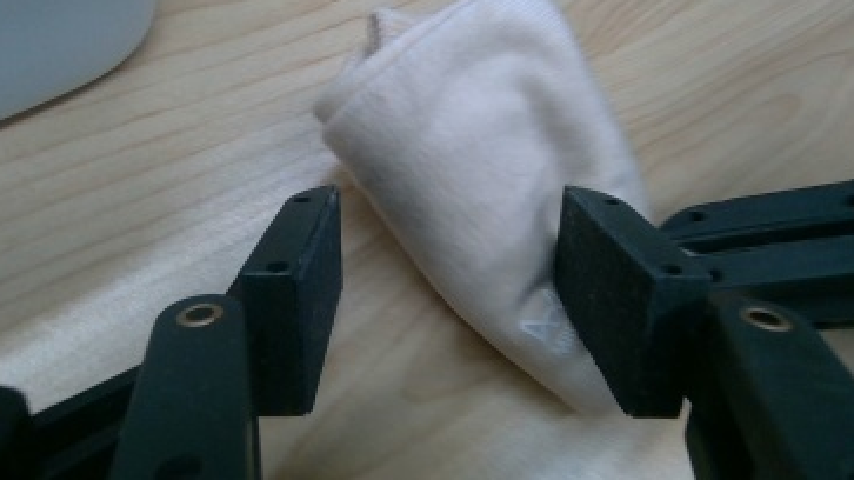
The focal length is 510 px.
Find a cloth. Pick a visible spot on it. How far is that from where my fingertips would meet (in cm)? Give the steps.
Where the fingertips would meet: at (449, 227), depth ≈ 11.2 cm
Cloth: at (481, 137), depth ≈ 9.8 cm
Forward = object depth - fingertip depth = 9.8 - 11.2 = -1.4 cm
Right of the fingertips ≈ 0.5 cm
Down from the fingertips ≈ -1.8 cm
Total distance = √(forward² + right² + down²) = √((-1.4)² + 0.5² + (-1.8)²) = 2.3 cm
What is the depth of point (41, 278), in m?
0.098
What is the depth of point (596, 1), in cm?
17.7
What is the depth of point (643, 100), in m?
0.159
